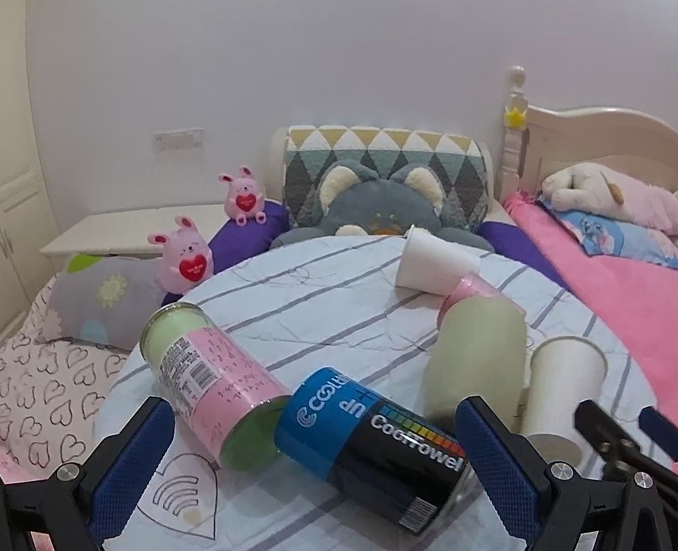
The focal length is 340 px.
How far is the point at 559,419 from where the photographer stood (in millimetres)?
168

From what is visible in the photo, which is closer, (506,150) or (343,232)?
(343,232)

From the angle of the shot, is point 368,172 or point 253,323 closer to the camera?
point 253,323

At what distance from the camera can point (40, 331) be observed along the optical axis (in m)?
0.860

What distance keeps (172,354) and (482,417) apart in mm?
194

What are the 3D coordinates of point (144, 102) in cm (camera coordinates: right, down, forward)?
(-76.5, -72.6, 108.2)

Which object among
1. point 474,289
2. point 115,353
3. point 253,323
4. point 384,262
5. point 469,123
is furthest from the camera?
point 469,123

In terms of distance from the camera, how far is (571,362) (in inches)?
7.83

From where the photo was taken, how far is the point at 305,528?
15.9 centimetres

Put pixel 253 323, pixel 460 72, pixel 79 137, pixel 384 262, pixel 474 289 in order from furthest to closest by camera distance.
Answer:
pixel 79 137 → pixel 460 72 → pixel 384 262 → pixel 253 323 → pixel 474 289

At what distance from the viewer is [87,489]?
5.0 centimetres

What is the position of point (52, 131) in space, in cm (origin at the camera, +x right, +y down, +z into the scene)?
(-138.7, -76.3, 111.6)

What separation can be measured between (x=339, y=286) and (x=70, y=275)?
1.067 m

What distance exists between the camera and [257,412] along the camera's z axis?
17.2 centimetres

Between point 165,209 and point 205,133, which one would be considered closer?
point 205,133

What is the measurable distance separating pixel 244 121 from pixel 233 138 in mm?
82

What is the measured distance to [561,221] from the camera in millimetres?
933

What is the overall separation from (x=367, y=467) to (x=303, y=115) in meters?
1.174

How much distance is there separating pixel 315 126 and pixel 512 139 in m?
0.709

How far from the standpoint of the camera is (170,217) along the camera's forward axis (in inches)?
48.82

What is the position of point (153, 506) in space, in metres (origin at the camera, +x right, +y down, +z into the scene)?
(-0.118, 0.148, 0.156)

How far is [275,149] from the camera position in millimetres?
1042

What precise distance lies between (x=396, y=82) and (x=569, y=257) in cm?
77.8
